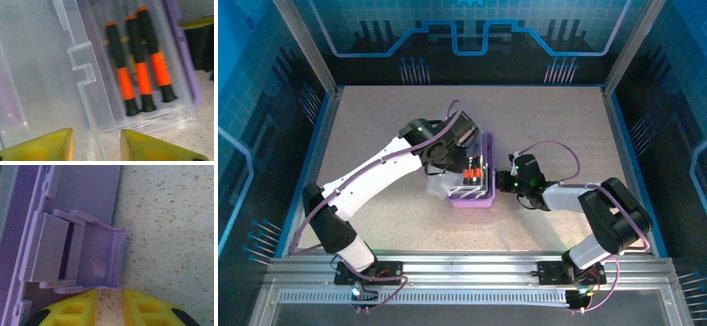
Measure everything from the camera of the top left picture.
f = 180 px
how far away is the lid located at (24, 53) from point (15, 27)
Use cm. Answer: 4.3 centimeters
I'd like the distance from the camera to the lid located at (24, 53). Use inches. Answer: 11.3 inches
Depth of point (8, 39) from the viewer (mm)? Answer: 281 millimeters
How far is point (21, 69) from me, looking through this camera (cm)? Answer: 28.9 centimeters
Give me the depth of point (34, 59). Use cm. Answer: 28.8 centimeters
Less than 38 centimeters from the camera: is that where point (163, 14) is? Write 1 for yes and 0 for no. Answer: 1
